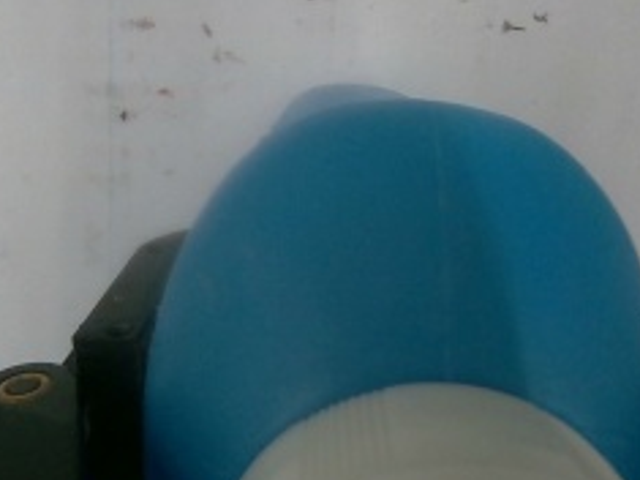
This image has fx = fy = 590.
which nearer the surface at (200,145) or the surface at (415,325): surface at (415,325)
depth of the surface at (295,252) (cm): 7
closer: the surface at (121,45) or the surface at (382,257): surface at (382,257)
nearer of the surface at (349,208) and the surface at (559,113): surface at (349,208)
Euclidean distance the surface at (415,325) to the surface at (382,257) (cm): 1
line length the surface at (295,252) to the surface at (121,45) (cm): 16
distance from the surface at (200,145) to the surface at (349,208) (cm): 15
